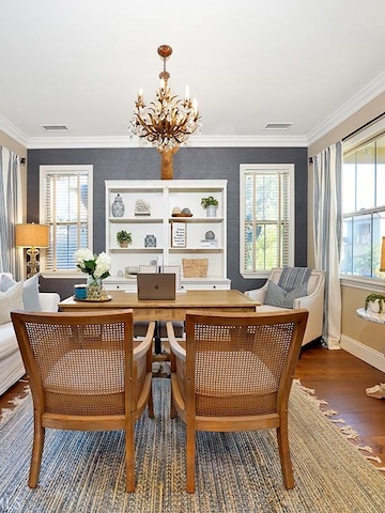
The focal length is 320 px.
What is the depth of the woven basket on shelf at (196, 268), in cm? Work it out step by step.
Edges: (182, 268), (208, 268)
Actual span ≈ 37.5 cm
Span in the image = 208 − 182 = 26 px
Distance = focal length × actual span / span in the image = 320 × 37.5 / 26 = 461.5 cm
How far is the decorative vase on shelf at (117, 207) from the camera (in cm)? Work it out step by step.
Edges: (118, 193), (118, 217)
Actual span ≈ 34.8 cm
Span in the image = 217 − 193 = 24 px
Distance = focal length × actual span / span in the image = 320 × 34.8 / 24 = 464.0 cm
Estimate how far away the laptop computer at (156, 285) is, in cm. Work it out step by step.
Edges: (136, 286), (176, 286)
Actual span ≈ 32.1 cm
Span in the image = 176 − 136 = 40 px
Distance = focal length × actual span / span in the image = 320 × 32.1 / 40 = 256.8 cm
